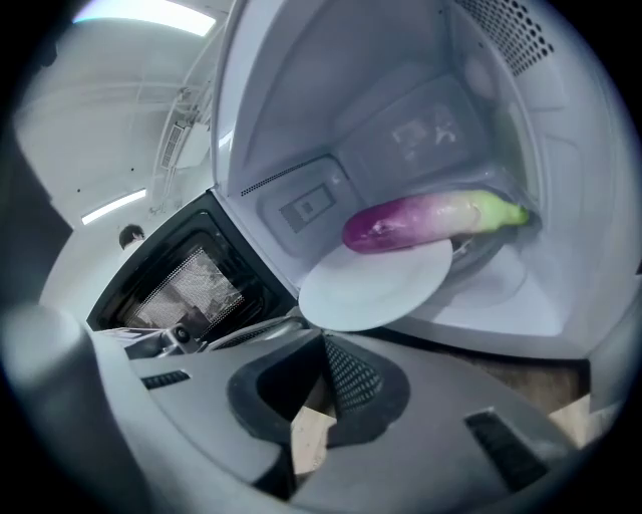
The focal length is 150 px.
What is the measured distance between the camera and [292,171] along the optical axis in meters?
0.252

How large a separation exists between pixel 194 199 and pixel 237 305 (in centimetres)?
17.6

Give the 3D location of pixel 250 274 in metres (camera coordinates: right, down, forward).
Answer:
(-0.111, 0.032, 0.221)

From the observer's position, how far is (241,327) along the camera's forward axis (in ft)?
0.710

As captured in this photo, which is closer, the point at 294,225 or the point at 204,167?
the point at 294,225

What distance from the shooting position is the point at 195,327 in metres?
0.187

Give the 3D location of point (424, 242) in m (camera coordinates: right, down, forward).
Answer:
(0.092, -0.010, 0.120)

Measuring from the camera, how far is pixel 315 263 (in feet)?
0.856

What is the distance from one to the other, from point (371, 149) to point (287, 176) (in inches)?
6.95

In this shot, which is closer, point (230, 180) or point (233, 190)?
point (230, 180)

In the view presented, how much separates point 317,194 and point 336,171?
0.076 m

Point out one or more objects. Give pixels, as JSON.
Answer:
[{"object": "white plate", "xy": [370, 286]}]

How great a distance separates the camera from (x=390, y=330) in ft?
0.443

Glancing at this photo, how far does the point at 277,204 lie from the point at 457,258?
0.257 meters

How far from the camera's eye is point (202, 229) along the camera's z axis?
0.183 meters

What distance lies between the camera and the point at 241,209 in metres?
0.199

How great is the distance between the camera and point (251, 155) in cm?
13.0

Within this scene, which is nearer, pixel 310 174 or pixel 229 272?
pixel 229 272
